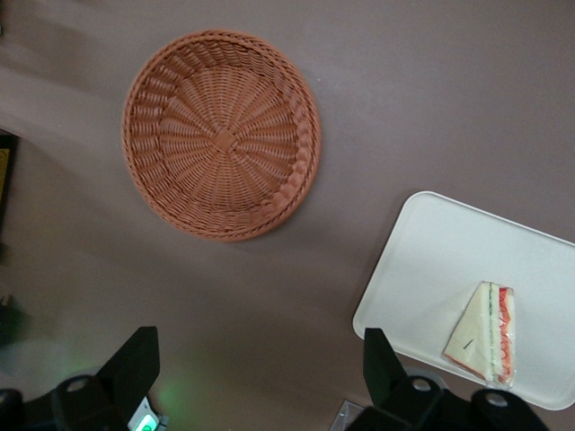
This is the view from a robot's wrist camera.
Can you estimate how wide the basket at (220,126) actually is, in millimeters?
roughly 288 millimeters
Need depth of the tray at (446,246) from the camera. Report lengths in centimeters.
Depth: 53.4 centimeters.
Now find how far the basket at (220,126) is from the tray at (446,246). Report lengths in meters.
It comes to 0.389 meters.
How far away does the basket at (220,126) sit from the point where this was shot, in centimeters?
About 52.1 centimeters.
